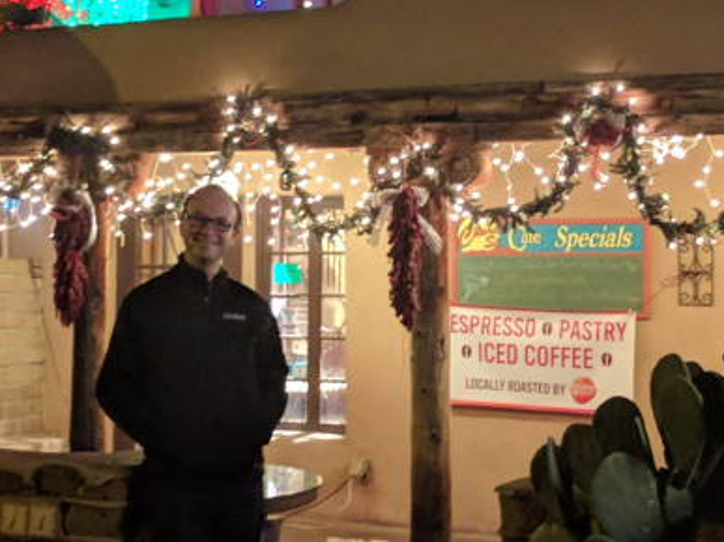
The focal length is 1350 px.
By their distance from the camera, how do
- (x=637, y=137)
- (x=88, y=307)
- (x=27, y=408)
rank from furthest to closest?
(x=27, y=408) → (x=88, y=307) → (x=637, y=137)

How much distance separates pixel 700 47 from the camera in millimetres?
7012

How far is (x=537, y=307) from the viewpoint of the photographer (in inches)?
370

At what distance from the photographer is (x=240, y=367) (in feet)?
14.1

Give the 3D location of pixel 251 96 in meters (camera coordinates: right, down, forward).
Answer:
(-0.64, -1.02, 7.88)

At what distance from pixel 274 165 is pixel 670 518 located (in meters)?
8.35

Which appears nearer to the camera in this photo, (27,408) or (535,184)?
(535,184)

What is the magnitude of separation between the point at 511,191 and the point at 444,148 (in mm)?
1913

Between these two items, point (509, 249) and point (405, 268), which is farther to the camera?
point (509, 249)

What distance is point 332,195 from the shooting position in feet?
34.1

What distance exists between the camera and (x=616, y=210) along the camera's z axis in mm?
9295

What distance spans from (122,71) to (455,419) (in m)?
3.42

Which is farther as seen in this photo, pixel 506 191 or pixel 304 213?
pixel 506 191

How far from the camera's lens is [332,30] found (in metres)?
7.74

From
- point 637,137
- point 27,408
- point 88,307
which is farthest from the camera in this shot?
point 27,408

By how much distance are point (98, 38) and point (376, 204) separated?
2211mm

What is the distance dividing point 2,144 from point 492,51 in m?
3.27

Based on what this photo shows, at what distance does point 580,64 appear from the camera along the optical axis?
7.21 meters

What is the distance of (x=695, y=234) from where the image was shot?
692 centimetres

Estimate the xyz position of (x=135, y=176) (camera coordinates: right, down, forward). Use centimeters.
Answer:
(-140, -58, 840)

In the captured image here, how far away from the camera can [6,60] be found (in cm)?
853

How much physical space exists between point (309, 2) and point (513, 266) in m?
2.29

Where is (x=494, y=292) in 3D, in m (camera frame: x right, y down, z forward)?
(0.94, 0.15, 9.53)
